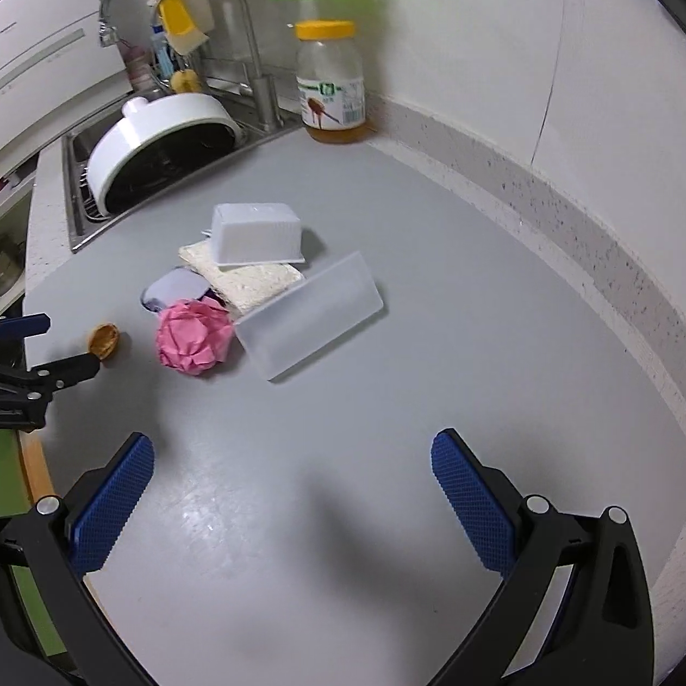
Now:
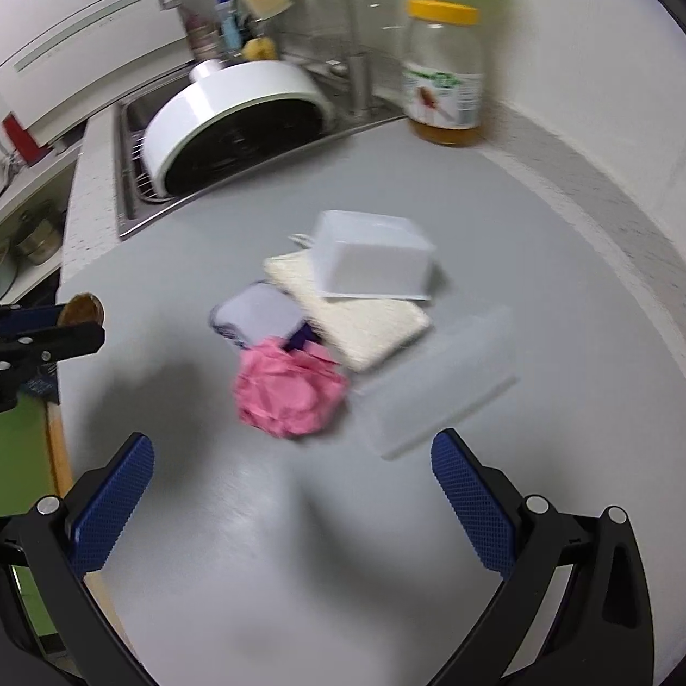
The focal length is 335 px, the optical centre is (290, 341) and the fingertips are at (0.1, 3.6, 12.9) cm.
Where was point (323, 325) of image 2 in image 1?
[218, 288]
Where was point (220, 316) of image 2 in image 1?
[147, 295]
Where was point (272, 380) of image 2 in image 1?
[177, 324]
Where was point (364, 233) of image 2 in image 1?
[245, 215]
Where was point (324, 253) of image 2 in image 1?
[216, 234]
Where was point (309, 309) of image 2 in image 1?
[209, 279]
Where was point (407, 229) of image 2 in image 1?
[282, 209]
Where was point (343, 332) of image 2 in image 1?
[233, 290]
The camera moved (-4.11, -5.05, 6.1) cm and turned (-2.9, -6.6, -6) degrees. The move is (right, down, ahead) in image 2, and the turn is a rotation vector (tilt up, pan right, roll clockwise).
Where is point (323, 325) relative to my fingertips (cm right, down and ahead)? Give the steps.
Same point in image 1: (218, 288)
Lens distortion: small
Corrected for the turn = (218, 288) rotated by (2.9, 6.6, 6) degrees = (264, 266)
Disparity in x = 264 - 323 = -59 px
Pixels from centre = 264 - 290 = -26 px
Depth = (focal length · move right - pixels from centre · move ahead) / disparity = (335 · (-4.11) - (-26) · 6.1) / (-59) = (-1376.85 - (-158.6)) / (-59) = -1218.25 / (-59) = 20.6 cm
Right of the camera = (x - centre x) · depth / focal length = (323 - 290) · 20.6 / 335 = 2.0 cm
Down from the camera = (y - centre y) · depth / focal length = (325 - 341) · 20.6 / 335 = -1.0 cm
From the fingertips = (right, down, depth) - fingertips = (2.0, -1.0, 20.6) - (0.1, 3.6, 12.9) = (1.9, -4.6, 7.7) cm
Between the fingers? no
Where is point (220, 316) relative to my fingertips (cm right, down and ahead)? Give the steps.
Same point in image 1: (147, 295)
Lens distortion: too large to triangulate
Depth by eye ≈ 23.2 cm
Right of the camera = (x - centre x) · depth / focal length = (220 - 290) · 23.2 / 335 = -4.8 cm
Down from the camera = (y - centre y) · depth / focal length = (316 - 341) · 23.2 / 335 = -1.7 cm
From the fingertips = (right, down, depth) - fingertips = (-4.8, -1.7, 23.2) - (0.1, 3.6, 12.9) = (-4.9, -5.3, 10.3) cm
Between the fingers? no
